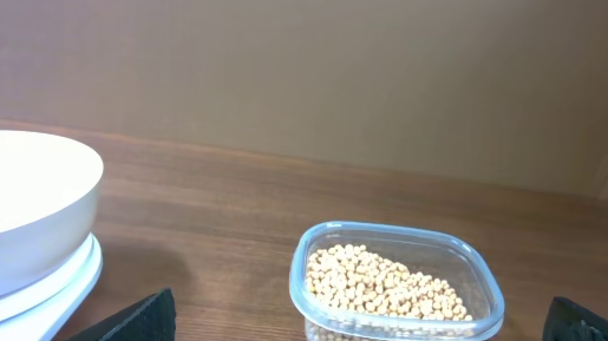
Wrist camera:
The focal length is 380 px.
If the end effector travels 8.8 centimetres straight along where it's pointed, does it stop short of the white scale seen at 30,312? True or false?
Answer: True
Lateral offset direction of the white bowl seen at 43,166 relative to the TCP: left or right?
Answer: left
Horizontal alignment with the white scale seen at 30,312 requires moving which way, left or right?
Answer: left
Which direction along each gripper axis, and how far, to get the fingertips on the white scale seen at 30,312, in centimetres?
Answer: left: 22.7; down: 12.3; forward: 12.3
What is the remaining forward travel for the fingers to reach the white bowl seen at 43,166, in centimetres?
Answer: 22.5
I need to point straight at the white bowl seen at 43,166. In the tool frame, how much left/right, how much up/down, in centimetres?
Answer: left: 27.5; down: 5.9
